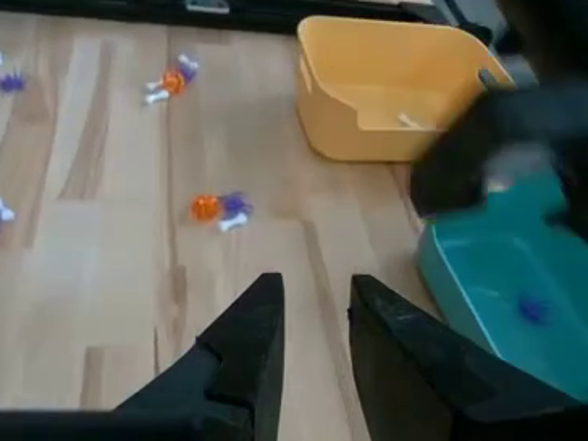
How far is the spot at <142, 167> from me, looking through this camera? about 448 mm
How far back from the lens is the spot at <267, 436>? about 71 mm
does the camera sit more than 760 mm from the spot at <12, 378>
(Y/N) N
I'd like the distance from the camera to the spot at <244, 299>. about 91 mm
